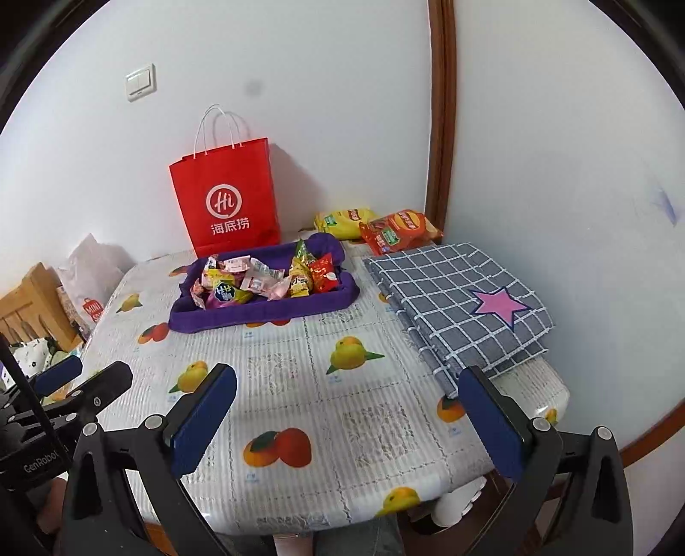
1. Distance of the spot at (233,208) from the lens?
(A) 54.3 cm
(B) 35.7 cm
(A)
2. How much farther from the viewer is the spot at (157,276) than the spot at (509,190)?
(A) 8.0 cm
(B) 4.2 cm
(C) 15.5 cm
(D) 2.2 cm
(A)
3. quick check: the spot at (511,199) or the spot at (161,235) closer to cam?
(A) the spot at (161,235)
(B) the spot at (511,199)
(B)
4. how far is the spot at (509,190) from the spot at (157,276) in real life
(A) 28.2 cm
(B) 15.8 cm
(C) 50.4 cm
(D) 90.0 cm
(D)
